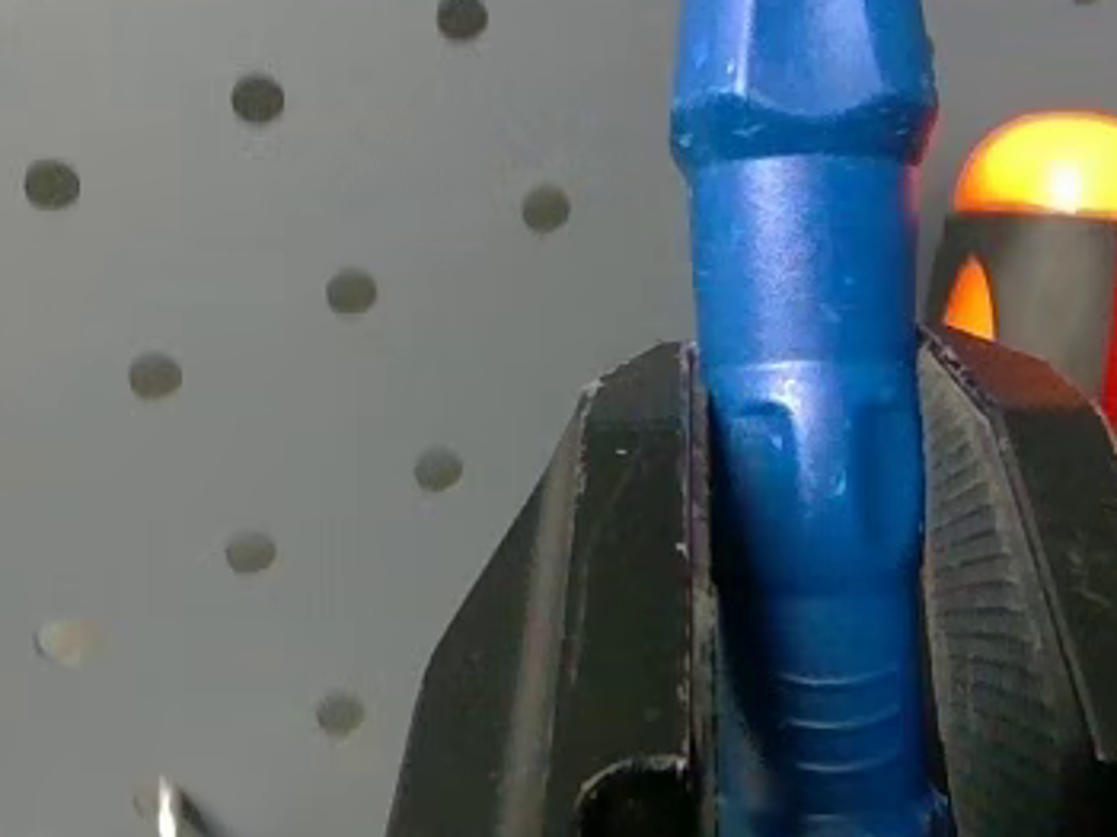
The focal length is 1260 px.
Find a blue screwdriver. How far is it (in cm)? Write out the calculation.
Pixel: (796, 362)
Opposite edges: (701, 359), (918, 355)
Apparent span = √((918 - 701)² + (359 - 355)²) = 217 px
True span ≈ 1.6 cm
Distance = focal length × true span / apparent span = 1260 × 1.6 / 217 = 9.3 cm
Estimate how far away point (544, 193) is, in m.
0.176
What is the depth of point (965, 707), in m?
0.077
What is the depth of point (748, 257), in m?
0.092
